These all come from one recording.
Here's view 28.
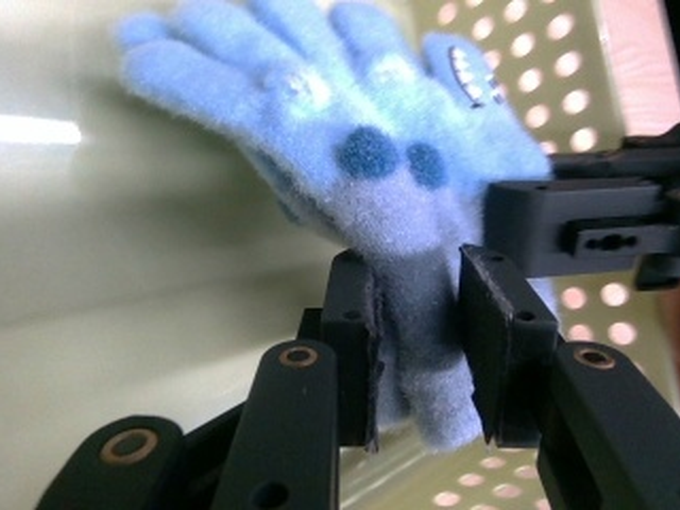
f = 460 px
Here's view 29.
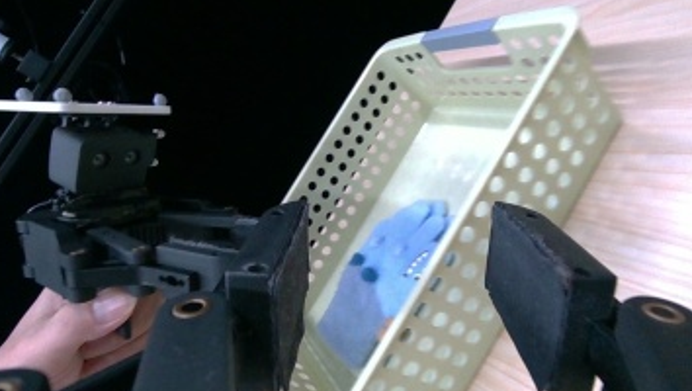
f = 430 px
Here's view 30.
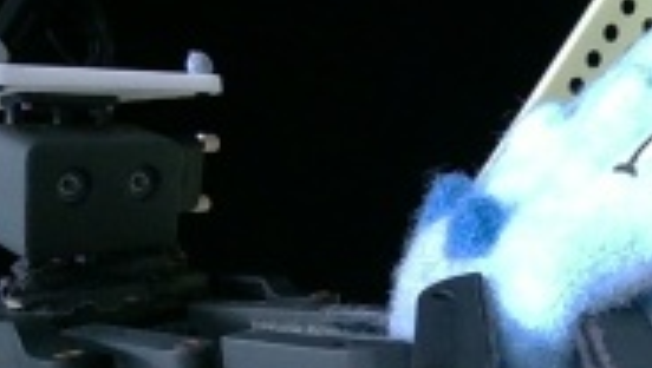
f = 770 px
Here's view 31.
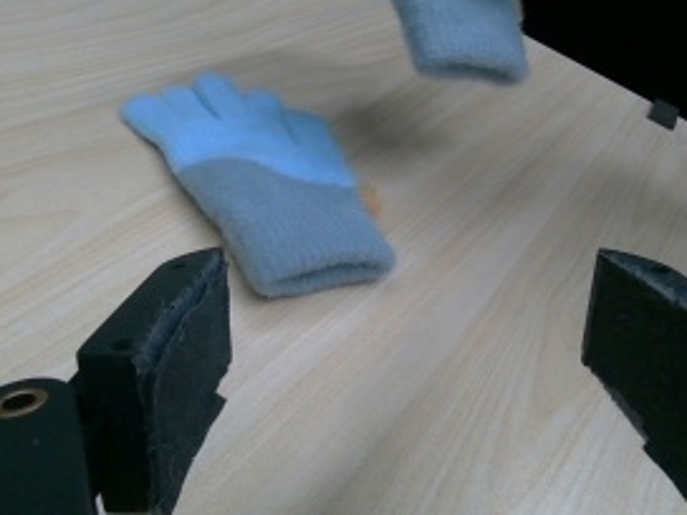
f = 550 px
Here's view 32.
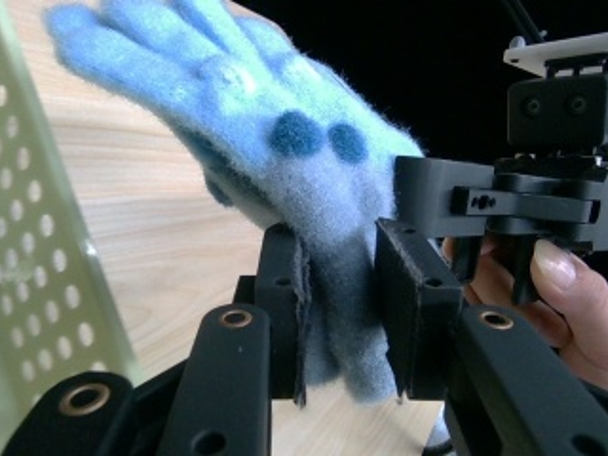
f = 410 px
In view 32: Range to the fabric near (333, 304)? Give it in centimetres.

9.8

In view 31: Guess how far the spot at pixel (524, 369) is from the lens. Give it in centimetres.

19.7

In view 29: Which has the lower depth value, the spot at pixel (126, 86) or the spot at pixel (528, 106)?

spot at pixel (528, 106)

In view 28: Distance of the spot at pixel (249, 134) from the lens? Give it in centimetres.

8.7

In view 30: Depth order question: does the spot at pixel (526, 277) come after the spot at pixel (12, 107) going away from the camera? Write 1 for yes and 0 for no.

0

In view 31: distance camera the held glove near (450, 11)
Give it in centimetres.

20.0

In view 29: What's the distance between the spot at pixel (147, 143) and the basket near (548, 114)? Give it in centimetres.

21.7

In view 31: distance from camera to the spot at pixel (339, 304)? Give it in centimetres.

19.7

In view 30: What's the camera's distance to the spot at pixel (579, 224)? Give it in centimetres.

9.1

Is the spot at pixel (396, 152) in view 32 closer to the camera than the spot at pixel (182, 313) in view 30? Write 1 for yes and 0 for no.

1

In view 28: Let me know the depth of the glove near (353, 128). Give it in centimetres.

9.2

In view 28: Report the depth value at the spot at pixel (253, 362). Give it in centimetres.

15.4

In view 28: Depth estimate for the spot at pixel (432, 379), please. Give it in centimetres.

9.3

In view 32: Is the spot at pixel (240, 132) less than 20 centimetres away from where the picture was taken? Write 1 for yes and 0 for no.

1

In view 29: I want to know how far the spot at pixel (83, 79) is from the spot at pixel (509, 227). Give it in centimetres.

88.4

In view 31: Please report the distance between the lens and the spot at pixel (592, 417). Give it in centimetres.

18.9

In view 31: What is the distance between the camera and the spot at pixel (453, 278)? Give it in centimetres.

22.3

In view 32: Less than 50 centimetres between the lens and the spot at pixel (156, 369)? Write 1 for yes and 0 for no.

1

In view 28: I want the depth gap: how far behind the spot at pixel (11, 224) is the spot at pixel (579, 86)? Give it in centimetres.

4.9

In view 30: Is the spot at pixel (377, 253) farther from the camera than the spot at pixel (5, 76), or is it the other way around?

spot at pixel (377, 253)

